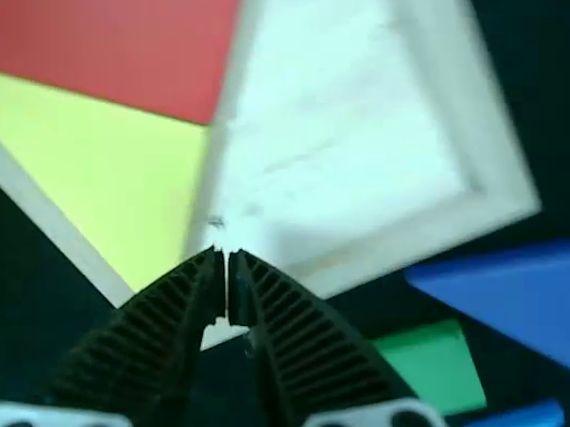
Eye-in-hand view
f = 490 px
Prompt: which one is more distant the blue triangle @ (523, 292) or the spot at (266, 122)
Response: blue triangle @ (523, 292)

Prompt: which one is more distant the spot at (152, 62) or the spot at (392, 362)
Response: spot at (392, 362)

Prompt: which one is more distant the spot at (136, 34) or the spot at (337, 426)
Response: spot at (136, 34)

Prompt: which one is more distant the spot at (375, 303) or the spot at (35, 115)
Response: spot at (375, 303)

Prompt: how far away is the blue triangle @ (523, 292) from the spot at (136, 34)
[centimetres]
Response: 13

Prompt: How long would a straight line from the spot at (152, 62) to the spot at (392, 362) be in centimetres?
Response: 12

Prompt: How far is the spot at (375, 303) to the spot at (35, 115) in centimetres?
Response: 12

